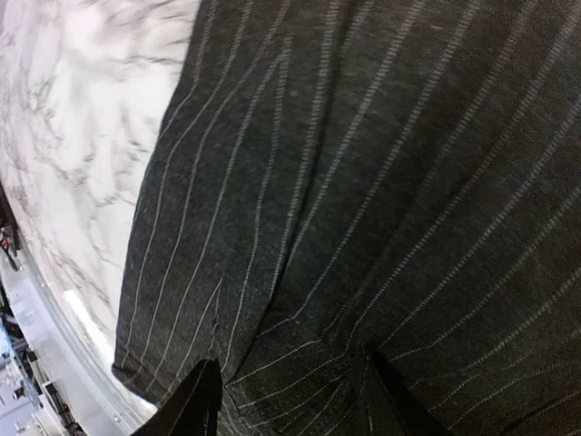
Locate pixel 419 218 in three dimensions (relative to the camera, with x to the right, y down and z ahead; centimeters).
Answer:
(3.6, 0.1, 7.8)

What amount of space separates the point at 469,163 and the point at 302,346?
82 mm

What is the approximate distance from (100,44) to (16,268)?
0.47m

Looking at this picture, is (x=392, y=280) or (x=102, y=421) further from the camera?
(x=102, y=421)

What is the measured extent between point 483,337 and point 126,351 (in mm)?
213

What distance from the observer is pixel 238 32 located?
9.5 centimetres

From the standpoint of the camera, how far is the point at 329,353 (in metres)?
0.10

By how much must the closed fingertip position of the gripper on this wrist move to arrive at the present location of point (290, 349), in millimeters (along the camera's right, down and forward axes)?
(1, -2, 16)

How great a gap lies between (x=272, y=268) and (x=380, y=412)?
0.06 metres

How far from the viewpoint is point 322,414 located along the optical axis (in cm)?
10.7

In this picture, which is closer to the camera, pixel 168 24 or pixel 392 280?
pixel 392 280

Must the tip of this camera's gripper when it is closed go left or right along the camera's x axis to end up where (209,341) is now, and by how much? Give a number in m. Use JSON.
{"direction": "left", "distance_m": 0.035}

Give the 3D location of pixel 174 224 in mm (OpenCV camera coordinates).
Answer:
(-46, 4, 128)

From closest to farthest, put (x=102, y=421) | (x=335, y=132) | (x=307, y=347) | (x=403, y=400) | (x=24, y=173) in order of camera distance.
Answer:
(x=403, y=400) < (x=335, y=132) < (x=307, y=347) < (x=24, y=173) < (x=102, y=421)

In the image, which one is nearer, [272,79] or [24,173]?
[272,79]

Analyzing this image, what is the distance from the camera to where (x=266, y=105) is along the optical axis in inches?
3.73

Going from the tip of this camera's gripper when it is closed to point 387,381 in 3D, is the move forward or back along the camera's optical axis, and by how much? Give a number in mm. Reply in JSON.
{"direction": "back", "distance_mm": 19}

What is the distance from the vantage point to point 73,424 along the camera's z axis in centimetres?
62.6

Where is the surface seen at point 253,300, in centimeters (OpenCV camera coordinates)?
(-1.1, 3.1, 11.3)

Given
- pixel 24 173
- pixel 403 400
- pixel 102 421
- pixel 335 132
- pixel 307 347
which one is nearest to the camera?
pixel 403 400

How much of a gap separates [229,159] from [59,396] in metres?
0.85

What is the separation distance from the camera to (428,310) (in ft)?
0.26

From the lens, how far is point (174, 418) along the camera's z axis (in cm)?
6.0

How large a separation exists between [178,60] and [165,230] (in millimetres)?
73

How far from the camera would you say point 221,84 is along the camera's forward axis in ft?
0.34

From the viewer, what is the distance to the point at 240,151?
103 mm

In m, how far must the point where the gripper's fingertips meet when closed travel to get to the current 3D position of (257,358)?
0.03
